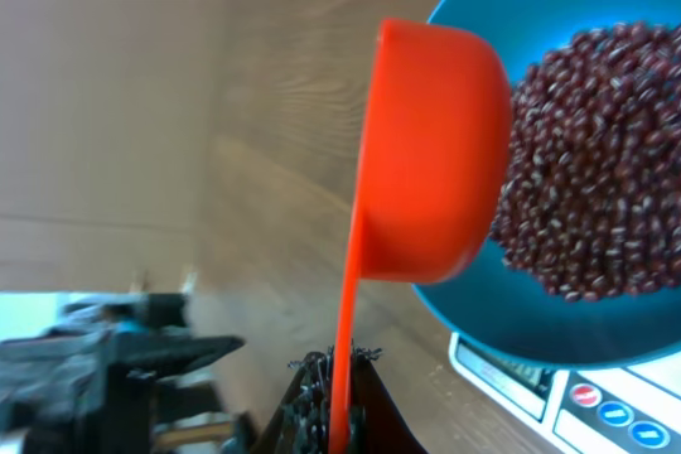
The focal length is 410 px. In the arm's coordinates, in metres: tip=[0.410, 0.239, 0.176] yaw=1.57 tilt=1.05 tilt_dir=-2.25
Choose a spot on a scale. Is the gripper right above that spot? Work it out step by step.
Scale: pixel (669, 404)
Going straight down, the gripper lands at: (542, 346)
Error right in the picture ≈ 0.014 m
Error up in the picture ≈ -0.029 m
Picture right, in the arm's axes = (cos(yaw), sin(yaw)) = (cos(1.57), sin(1.57)) = (0.001, 1.000)
Picture up, in the arm's axes = (-sin(yaw), cos(yaw)) = (-1.000, 0.001)
Move = error right × picture right + error up × picture up = 0.014 × (0.001, 1.000) + (-0.029) × (-1.000, 0.001) = (0.029, 0.014) m
Target = tip + move = (0.410, 0.239) + (0.029, 0.014) = (0.439, 0.253) m
Distance to move = √(0.029² + 0.014²) = 0.032 m
Lined up (within 0.02 m)? 0.032 ≥ 0.02, so no
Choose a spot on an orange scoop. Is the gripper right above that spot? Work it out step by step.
Orange scoop: pixel (433, 157)
Going straight down, the gripper lands at: (542, 346)
Error right in the picture ≈ 0.020 m (measured parallel to the ground, though from here the point appears left of the landing spot)
Error up in the picture ≈ 0.049 m
Picture right, in the arm's axes = (cos(yaw), sin(yaw)) = (cos(1.57), sin(1.57)) = (0.001, 1.000)
Picture up, in the arm's axes = (-sin(yaw), cos(yaw)) = (-1.000, 0.001)
Move = error right × picture right + error up × picture up = 0.020 × (0.001, 1.000) + 0.049 × (-1.000, 0.001) = (-0.049, 0.020) m
Target = tip + move = (0.410, 0.239) + (-0.049, 0.020) = (0.361, 0.259) m
Distance to move = √((-0.049)² + 0.020²) = 0.053 m
Lined up (within 0.02 m)? 0.053 ≥ 0.02, so no
